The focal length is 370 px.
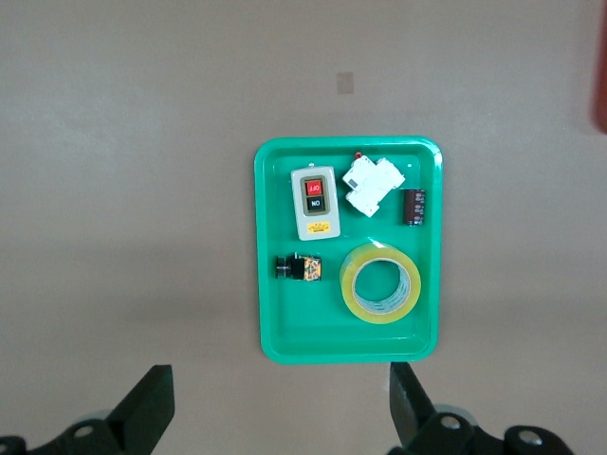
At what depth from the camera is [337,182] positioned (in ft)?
1.771

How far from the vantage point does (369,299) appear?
56.6 centimetres

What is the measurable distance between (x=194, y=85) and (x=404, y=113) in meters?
0.302

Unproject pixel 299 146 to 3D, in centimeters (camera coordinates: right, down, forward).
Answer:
(-1.0, -11.8, 50.9)

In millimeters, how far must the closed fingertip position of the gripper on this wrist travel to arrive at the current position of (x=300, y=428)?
503

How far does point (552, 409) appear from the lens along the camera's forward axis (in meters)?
0.593

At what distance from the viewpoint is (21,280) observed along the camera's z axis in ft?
1.829

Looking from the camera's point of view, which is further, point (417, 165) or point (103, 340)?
point (103, 340)

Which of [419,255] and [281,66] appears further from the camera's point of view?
[419,255]

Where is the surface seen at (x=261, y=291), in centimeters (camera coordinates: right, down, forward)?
(-6.6, 8.7, 53.4)

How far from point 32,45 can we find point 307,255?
19.18 inches

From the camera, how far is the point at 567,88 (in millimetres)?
525

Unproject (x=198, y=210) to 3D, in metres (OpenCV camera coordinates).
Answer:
(-0.160, -0.031, 0.545)

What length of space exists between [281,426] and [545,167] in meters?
0.574

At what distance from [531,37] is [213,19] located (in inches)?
17.63

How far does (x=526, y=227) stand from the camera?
553 millimetres

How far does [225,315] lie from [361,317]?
0.687 feet

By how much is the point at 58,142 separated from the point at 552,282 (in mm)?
771

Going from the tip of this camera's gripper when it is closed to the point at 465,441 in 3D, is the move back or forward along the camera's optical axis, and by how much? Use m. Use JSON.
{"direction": "back", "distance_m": 0.069}

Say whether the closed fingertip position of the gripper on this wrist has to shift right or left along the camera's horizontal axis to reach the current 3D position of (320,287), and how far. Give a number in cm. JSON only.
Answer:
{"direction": "right", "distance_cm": 3.1}

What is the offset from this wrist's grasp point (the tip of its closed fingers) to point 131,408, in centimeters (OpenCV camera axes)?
(-4.6, -0.6, -4.8)

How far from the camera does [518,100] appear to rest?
0.527 meters

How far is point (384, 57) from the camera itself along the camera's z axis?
0.517 metres

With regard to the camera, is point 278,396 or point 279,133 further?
point 278,396

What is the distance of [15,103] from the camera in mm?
521
